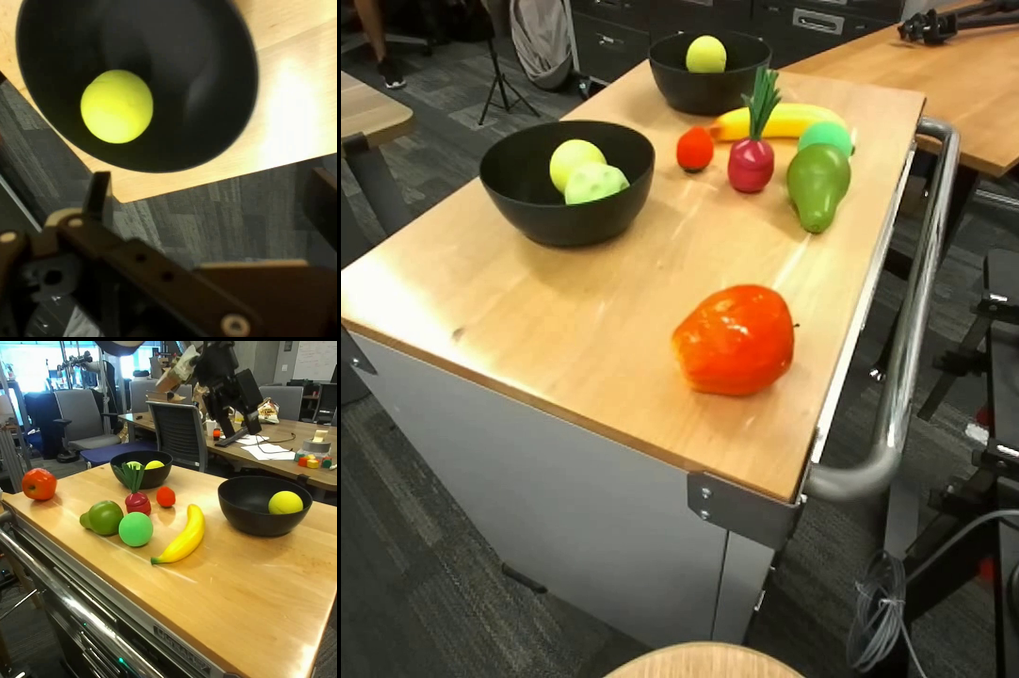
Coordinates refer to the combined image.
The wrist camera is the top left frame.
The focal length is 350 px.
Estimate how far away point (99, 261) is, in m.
0.091
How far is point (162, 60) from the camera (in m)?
0.291
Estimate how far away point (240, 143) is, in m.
0.333
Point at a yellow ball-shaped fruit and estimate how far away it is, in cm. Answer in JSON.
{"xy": [117, 107], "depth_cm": 26.8}
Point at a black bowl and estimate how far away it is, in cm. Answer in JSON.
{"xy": [197, 128], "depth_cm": 29.0}
